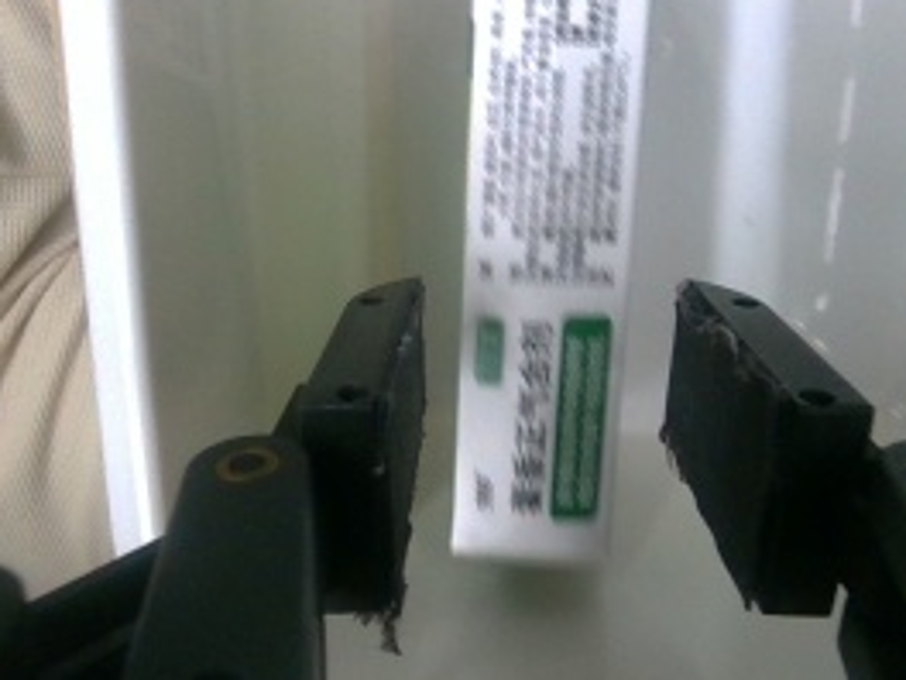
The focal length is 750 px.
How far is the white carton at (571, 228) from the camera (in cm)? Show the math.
True span ≈ 2.6 cm
Edges: (469, 224), (630, 231)
Apparent span = sqrt((630 - 469)^2 + (231 - 224)^2) = 161 px
Depth = focal length * true span / apparent span = 750 * 2.6 / 161 = 12.1 cm
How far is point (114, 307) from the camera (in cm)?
9.8
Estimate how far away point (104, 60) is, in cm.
9.2
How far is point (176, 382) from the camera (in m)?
0.101
